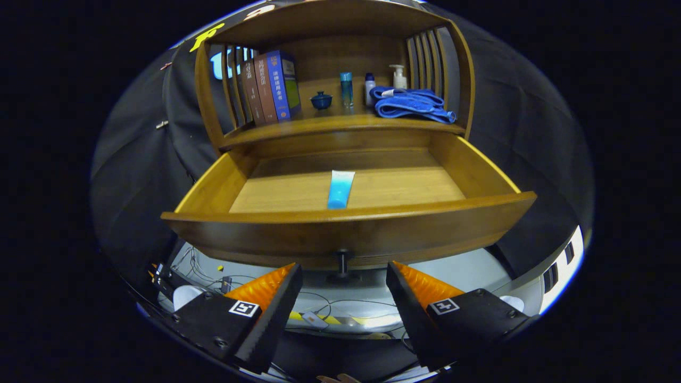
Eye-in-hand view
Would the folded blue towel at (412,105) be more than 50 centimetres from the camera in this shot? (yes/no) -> no
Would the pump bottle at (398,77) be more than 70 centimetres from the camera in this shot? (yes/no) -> no
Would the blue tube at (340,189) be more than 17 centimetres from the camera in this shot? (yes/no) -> yes
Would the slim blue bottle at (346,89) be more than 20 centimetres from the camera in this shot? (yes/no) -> yes
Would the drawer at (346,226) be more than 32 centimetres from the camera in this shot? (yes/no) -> no
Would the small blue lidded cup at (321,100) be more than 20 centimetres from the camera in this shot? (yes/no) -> yes
